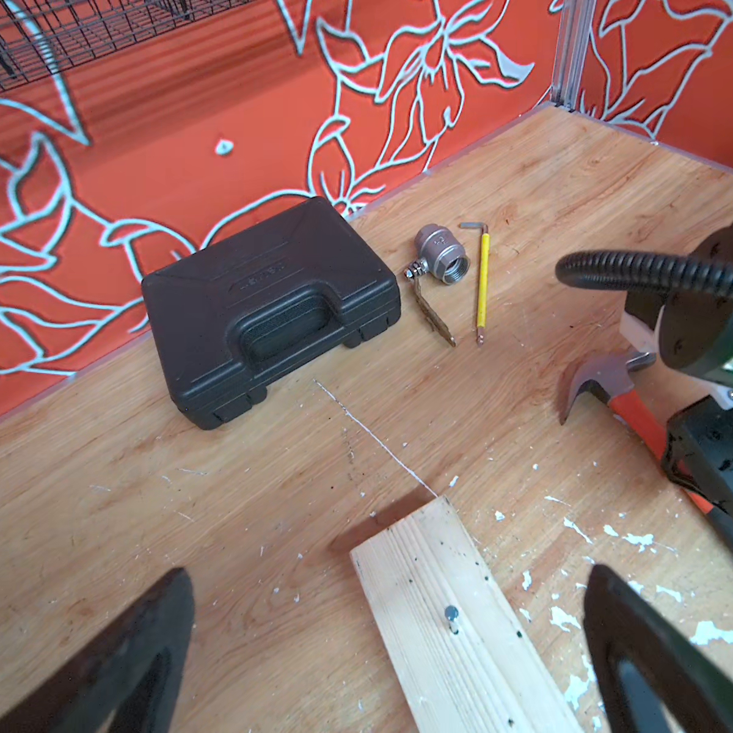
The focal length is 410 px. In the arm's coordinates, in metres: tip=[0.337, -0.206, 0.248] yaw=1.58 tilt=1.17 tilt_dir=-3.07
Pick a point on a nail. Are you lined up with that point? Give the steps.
Nail: pixel (452, 615)
Spot straight below the gripper: (433, 669)
Gap right in the image ~ 0.014 m
Gap up in the image ~ 0.022 m
Image right, in the arm's axes = (cos(yaw), sin(yaw)) = (cos(1.58), sin(1.58)) = (-0.009, 1.000)
Image up, in the arm's axes = (-sin(yaw), cos(yaw)) = (-1.000, -0.009)
Move = gap right * image right + gap up * image up = 0.014 * (-0.009, 1.000) + 0.022 * (-1.000, -0.009) = (-0.022, 0.014) m
Target = tip + move = (0.337, -0.206) + (-0.022, 0.014) = (0.315, -0.192) m
Length of the move = sqrt((-0.022)**2 + 0.014**2) = 0.026 m
Lined up (within 0.02 m)? 0.026 >= 0.02, so no
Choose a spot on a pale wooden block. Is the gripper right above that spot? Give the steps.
Pale wooden block: pixel (427, 572)
Spot straight below the gripper: (433, 669)
Gap right in the image ~ 0.000 m
Gap up in the image ~ 0.049 m
Image right, in the arm's axes = (cos(yaw), sin(yaw)) = (cos(1.58), sin(1.58)) = (-0.009, 1.000)
Image up, in the arm's axes = (-sin(yaw), cos(yaw)) = (-1.000, -0.009)
Move = gap right * image right + gap up * image up = 0.000 * (-0.009, 1.000) + 0.049 * (-1.000, -0.009) = (-0.049, 0.000) m
Target = tip + move = (0.337, -0.206) + (-0.049, 0.000) = (0.288, -0.206) m
Length of the move = sqrt((-0.049)**2 + 0.000**2) = 0.049 m
Lined up (within 0.02 m)? 0.049 >= 0.02, so no
